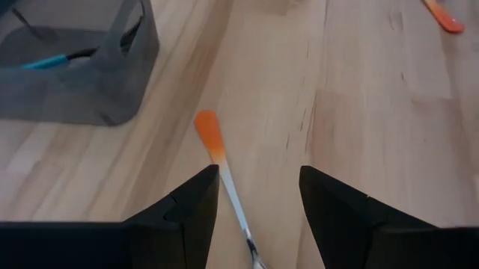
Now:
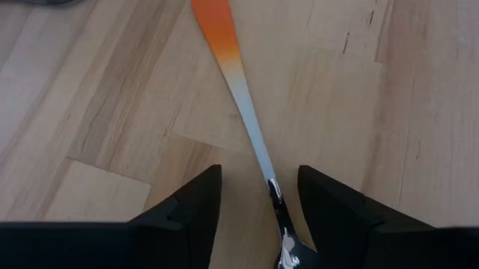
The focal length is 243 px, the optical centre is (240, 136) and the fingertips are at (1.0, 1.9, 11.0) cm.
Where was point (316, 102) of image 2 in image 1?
[271, 179]
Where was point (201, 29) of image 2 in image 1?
[201, 137]
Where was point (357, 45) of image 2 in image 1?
[294, 142]
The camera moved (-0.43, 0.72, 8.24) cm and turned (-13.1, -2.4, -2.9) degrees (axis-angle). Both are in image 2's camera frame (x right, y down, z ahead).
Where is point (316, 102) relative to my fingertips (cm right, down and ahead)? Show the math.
Match in image 1: (271, 179)
Lens distortion: small
Without the rotation = (271, 179) rotated by (13.1, 2.4, 2.9) degrees = (280, 125)
Shift in x = 280 - 316 = -36 px
Pixels from centre = 280 - 240 = 40 px
Depth = (focal length · move right - pixels from centre · move ahead) / shift = (243 · (-0.43) - 40 · 8.24) / (-36) = (-104.49 - 329.6) / (-36) = -434.09 / (-36) = 12.1 cm
Right of the camera = (x - centre x) · depth / focal length = (316 - 240) · 12.1 / 243 = 3.8 cm
Down from the camera = (y - centre y) · depth / focal length = (102 - 136) · 12.1 / 243 = -1.7 cm
From the fingertips = (right, down, depth) - fingertips = (3.8, -1.7, 12.1) - (1.0, 1.9, 11.0) = (2.8, -3.6, 1.1) cm
If I closed now, would that point be between the fingertips? no
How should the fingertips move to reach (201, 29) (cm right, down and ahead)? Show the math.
Match in image 1: (201, 137)
Lens distortion: small
Without the rotation = (201, 137) rotated by (13.1, 2.4, 2.9) degrees = (212, 79)
Shift in y = 79 - 29 = 50 px
Pixels from centre = 79 - 136 = -57 px
Depth = (focal length · move down - pixels from centre · move ahead) / shift = (243 · 0.72 - (-57) · 8.24) / 50 = (174.96 - (-469.68)) / 50 = 644.64 / 50 = 12.9 cm
Right of the camera = (x - centre x) · depth / focal length = (201 - 240) · 12.9 / 243 = -2.1 cm
Down from the camera = (y - centre y) · depth / focal length = (29 - 136) · 12.9 / 243 = -5.7 cm
From the fingertips = (right, down, depth) - fingertips = (-2.1, -5.7, 12.9) - (1.0, 1.9, 11.0) = (-3.1, -7.6, 1.9) cm
If I closed now, would that point be between the fingertips? no
